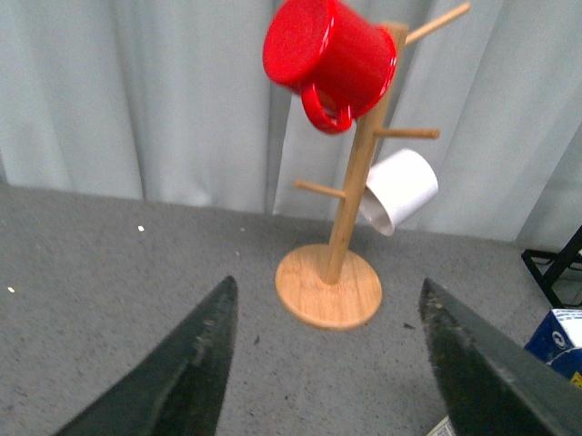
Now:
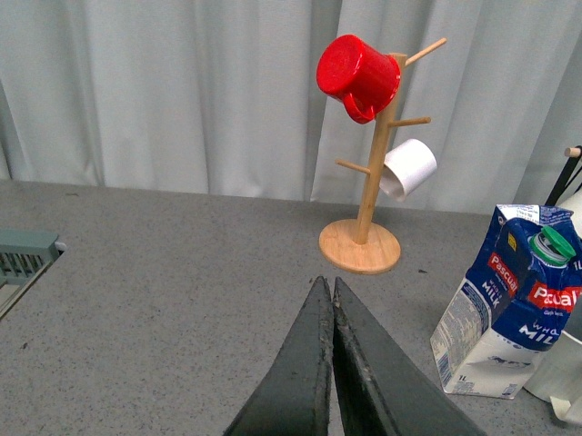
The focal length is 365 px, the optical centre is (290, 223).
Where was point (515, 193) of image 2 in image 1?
[528, 214]
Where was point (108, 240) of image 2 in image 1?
out of view
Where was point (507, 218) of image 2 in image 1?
[576, 342]
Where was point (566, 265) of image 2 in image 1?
out of view
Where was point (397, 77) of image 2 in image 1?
[392, 63]
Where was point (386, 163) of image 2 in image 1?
[368, 183]
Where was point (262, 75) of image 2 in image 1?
[205, 47]
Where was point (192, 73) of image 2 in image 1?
[107, 38]
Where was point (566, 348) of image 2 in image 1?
out of view
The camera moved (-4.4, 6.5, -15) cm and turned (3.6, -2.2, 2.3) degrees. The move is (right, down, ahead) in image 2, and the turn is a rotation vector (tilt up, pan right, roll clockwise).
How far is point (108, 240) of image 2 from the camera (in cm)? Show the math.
In image 1: out of view, so can't triangulate
Depth: about 56.9 cm
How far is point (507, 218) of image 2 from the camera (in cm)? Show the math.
In image 1: (576, 342)
Lens distortion: small
With the camera's turn undone = (576, 342) rotated by (-3.6, 2.2, -2.3) degrees = (612, 360)
Parallax in y = 360 - 218 = 142 px
Pixels from centre = 360 - 223 = 137 px
Depth = (focal length * move down - pixels from centre * move ahead) / parallax = (365 * 6.5 - 137 * (-15)) / 142 = (2372.5 - (-2055)) / 142 = 4427.5 / 142 = 31.2 cm
